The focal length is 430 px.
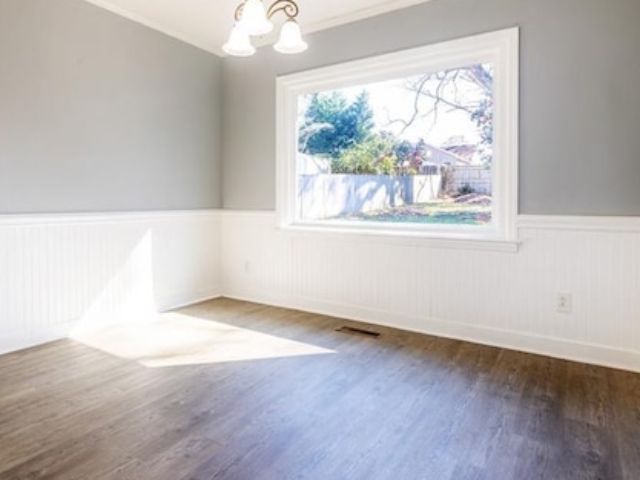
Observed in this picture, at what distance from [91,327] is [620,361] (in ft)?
11.8

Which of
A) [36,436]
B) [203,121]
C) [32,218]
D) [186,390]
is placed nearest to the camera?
[36,436]

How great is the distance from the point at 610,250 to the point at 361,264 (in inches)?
65.0

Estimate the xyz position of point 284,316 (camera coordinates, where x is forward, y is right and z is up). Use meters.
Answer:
(3.79, -0.33, -0.66)

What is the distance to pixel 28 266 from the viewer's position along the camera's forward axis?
2772 mm

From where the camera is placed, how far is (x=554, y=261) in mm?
3015

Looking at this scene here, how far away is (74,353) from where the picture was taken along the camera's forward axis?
2.76 meters

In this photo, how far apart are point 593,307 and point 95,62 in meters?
3.88

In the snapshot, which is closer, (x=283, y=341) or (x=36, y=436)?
(x=36, y=436)

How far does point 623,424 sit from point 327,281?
7.12 ft

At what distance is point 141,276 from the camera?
3608mm

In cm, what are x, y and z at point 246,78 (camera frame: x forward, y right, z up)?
(416, -76, 163)

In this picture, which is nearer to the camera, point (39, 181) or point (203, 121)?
point (39, 181)

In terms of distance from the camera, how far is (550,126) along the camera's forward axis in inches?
116

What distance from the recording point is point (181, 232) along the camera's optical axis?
3.98 m

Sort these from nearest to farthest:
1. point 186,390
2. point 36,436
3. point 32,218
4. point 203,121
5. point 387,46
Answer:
point 36,436, point 186,390, point 32,218, point 387,46, point 203,121

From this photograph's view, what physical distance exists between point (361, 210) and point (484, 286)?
46.3 inches

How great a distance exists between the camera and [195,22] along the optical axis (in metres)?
3.55

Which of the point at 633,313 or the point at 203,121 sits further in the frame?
the point at 203,121

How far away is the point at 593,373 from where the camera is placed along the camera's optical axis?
9.18 ft

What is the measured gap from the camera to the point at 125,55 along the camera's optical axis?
10.9 feet

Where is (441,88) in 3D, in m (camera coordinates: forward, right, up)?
(3.39, 0.92, 1.19)

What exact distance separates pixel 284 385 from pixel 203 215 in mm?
2282
